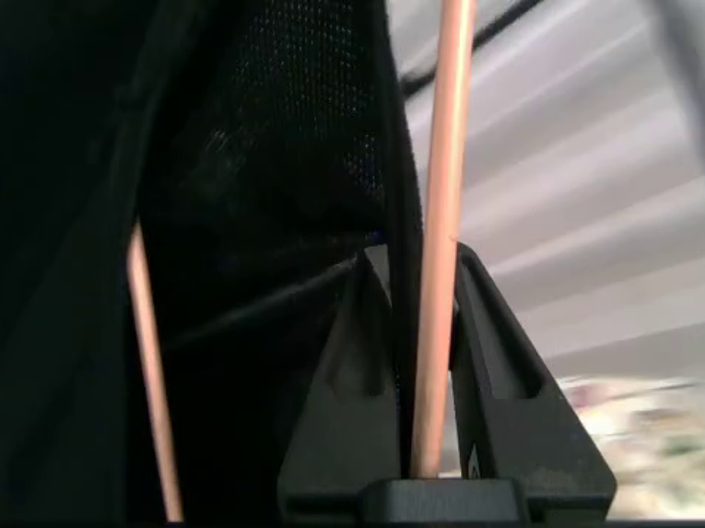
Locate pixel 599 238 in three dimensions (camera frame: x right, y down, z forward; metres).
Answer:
(0.586, -0.061, 1.094)

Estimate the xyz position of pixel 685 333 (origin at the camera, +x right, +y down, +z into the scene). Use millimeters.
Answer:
(695, 146, 952)

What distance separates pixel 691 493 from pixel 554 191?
0.852 meters

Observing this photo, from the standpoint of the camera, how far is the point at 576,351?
3.710 feet

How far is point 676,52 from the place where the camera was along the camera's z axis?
0.979m

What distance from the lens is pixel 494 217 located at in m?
1.331

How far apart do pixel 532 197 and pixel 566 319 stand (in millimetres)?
329

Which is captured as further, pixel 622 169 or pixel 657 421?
pixel 622 169

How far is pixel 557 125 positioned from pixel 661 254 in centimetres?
41.2

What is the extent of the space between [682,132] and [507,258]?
500 millimetres

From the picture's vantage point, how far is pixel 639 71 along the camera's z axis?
1.032 metres

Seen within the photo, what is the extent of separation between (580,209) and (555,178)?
4.19 inches

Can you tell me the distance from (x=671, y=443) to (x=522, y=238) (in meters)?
0.797

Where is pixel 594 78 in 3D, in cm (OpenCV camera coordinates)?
(58.2, -44.8, 111.0)

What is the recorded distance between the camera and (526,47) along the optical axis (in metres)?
1.267

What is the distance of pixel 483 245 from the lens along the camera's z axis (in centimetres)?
135.2

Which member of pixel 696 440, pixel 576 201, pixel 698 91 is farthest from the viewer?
pixel 576 201

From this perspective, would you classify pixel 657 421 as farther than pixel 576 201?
No

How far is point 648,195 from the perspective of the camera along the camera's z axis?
1.016 meters

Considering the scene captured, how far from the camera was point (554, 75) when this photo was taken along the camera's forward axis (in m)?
1.193

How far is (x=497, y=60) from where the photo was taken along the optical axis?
1.344m

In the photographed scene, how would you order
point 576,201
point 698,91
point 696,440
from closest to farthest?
point 696,440
point 698,91
point 576,201

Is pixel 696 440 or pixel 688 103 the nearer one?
pixel 696 440
